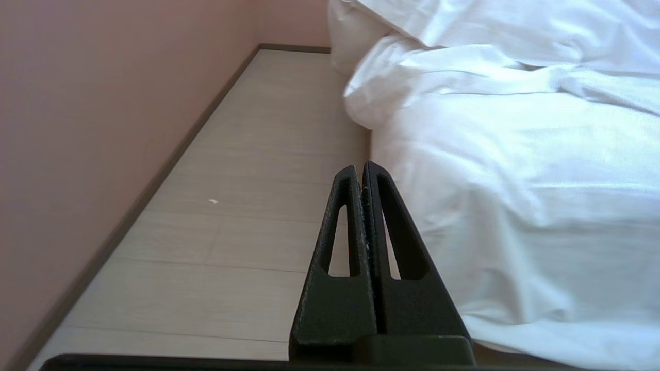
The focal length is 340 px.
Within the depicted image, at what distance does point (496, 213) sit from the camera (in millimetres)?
369

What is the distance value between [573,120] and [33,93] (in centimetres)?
93.8

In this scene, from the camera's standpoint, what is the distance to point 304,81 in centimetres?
193.5

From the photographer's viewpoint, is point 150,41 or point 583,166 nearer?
point 583,166

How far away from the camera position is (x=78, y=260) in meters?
0.815

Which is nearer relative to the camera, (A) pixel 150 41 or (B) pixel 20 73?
(B) pixel 20 73

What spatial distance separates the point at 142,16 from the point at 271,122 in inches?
25.59

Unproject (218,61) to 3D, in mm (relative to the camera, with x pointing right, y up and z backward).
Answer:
(-539, 622, -1618)

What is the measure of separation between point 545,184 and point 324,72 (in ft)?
6.034

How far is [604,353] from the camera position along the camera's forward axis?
17.53 inches

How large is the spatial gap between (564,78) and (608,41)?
84 millimetres

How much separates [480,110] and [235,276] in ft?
2.371

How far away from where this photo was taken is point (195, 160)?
1284mm

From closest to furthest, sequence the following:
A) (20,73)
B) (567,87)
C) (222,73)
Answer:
(567,87), (20,73), (222,73)

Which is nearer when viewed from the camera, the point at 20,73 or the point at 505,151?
the point at 505,151

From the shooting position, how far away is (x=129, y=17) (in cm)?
94.1

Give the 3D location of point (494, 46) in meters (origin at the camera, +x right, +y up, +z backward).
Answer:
(0.255, 0.222, -0.514)

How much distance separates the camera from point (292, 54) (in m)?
2.274

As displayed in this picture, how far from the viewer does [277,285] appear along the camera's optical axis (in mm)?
875

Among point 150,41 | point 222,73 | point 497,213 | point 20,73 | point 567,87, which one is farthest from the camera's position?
point 222,73

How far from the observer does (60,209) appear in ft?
2.468

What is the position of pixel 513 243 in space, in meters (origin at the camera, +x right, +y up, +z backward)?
(0.213, -0.063, -0.386)

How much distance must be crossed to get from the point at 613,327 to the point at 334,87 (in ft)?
5.454
